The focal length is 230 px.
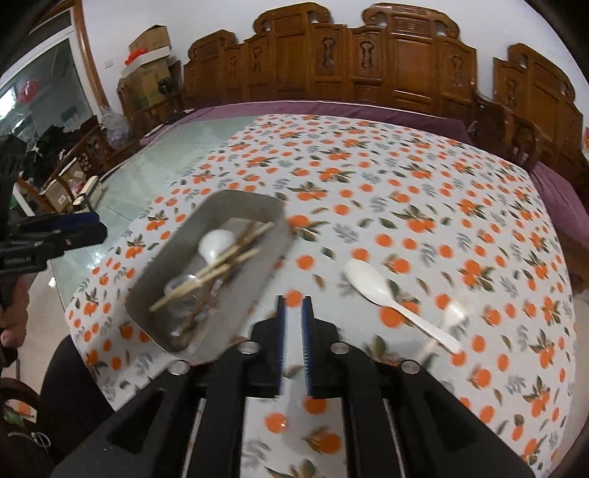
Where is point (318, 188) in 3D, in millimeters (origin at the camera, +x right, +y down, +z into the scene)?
(42, -97, 357)

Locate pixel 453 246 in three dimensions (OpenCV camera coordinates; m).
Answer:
(0.216, -0.002, 0.249)

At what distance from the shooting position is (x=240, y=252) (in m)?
0.27

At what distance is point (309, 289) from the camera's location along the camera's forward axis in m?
0.25

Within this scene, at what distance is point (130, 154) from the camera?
4.592 ft

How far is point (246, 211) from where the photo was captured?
0.32m

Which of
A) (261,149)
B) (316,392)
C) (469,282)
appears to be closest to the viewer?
(316,392)

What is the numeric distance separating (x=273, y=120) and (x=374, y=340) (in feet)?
2.12

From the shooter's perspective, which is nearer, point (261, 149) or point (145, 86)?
point (261, 149)

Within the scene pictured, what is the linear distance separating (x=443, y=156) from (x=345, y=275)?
15.25 inches

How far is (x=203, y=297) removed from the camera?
9.56 inches

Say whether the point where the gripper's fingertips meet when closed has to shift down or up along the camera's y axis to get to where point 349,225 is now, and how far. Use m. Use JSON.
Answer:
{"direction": "up", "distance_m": 0.068}

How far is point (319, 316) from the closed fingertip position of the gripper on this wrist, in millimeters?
105

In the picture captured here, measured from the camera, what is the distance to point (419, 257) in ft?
0.81

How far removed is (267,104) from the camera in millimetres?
1136

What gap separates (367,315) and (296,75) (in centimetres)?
138.4

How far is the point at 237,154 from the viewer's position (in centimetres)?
48.7

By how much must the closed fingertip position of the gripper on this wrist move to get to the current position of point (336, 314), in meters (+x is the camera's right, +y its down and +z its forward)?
(0.044, 0.032, 0.094)

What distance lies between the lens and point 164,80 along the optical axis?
120.0 centimetres

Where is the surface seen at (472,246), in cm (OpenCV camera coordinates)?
(25.0, -0.2, 24.3)

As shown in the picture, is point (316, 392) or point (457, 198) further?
point (457, 198)

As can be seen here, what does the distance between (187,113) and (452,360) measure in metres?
2.00

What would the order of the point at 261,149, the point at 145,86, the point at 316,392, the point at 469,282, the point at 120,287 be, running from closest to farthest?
the point at 316,392 < the point at 469,282 < the point at 120,287 < the point at 261,149 < the point at 145,86

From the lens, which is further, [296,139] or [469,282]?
[296,139]

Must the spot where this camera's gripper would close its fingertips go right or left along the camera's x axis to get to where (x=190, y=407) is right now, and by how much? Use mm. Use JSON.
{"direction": "left", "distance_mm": 35}

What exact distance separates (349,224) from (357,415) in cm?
26.9

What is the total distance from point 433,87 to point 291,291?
1213 millimetres
